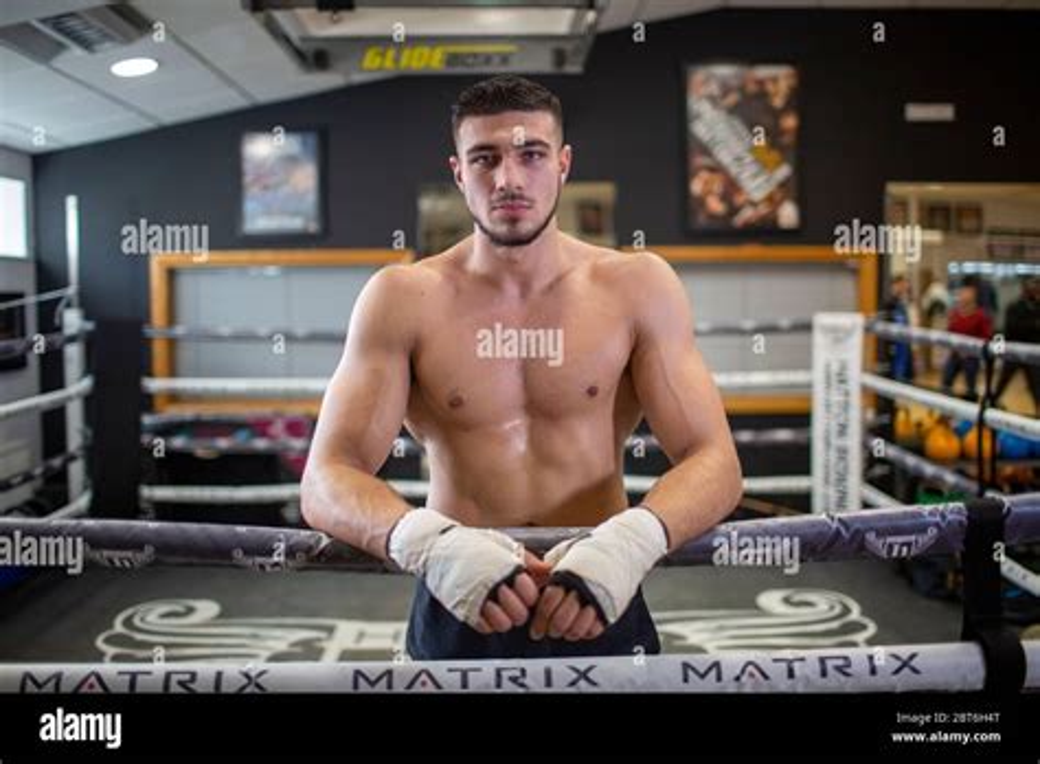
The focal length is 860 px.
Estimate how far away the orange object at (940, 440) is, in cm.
287.9
